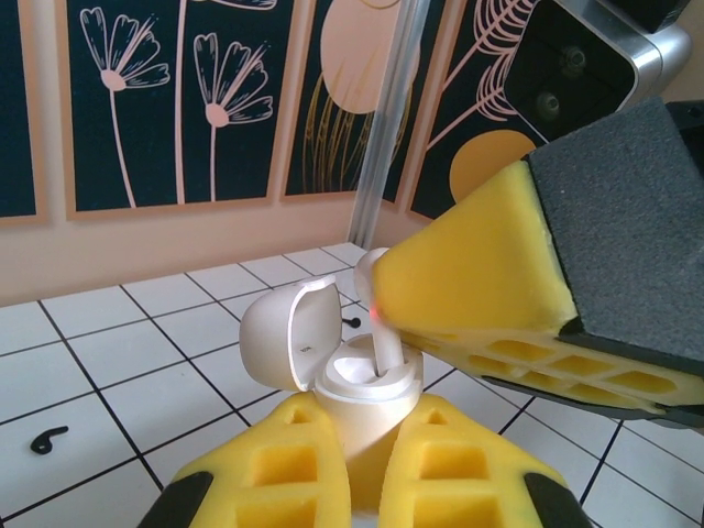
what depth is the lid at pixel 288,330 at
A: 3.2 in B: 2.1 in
A
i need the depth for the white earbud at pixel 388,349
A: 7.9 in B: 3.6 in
B
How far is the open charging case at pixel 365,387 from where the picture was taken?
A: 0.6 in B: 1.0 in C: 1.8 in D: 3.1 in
D
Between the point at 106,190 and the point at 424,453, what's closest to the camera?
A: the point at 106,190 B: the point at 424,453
B
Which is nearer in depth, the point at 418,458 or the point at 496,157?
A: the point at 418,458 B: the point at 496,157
A
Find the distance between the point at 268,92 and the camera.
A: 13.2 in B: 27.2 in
B
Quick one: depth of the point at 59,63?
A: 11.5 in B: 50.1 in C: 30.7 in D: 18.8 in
D
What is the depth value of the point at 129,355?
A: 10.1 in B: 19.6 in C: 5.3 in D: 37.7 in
B
